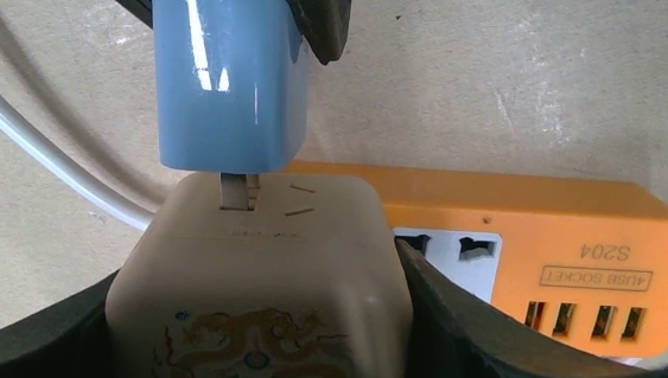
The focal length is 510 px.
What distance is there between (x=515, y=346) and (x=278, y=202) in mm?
55

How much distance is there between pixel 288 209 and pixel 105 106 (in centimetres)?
9.2

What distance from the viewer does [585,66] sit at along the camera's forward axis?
0.163 metres

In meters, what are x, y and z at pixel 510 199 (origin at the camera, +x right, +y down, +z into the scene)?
(0.053, 0.003, 0.157)

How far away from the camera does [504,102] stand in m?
0.167

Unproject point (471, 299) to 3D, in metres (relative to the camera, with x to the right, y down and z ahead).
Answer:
(0.027, 0.021, 0.102)

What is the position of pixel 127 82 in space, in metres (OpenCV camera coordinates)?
(-0.067, -0.035, 0.160)

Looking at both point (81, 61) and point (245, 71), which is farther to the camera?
point (81, 61)

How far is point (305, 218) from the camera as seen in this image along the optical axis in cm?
10.5

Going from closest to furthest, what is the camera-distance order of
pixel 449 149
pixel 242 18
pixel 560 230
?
pixel 242 18 < pixel 560 230 < pixel 449 149

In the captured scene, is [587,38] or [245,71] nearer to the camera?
[245,71]

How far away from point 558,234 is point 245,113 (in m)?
0.104

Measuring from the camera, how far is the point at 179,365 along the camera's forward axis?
85 millimetres

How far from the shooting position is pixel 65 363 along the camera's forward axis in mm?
69

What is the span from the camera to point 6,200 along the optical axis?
0.176 metres

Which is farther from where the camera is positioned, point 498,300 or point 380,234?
point 498,300

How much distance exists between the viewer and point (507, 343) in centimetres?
8.0

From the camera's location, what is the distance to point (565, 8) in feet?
0.510

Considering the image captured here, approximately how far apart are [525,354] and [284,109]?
0.195 ft

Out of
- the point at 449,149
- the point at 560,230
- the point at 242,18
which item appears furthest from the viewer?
the point at 449,149

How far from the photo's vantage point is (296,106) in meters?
0.106

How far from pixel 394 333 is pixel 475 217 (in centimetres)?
6.9

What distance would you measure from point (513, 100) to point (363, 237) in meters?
0.092
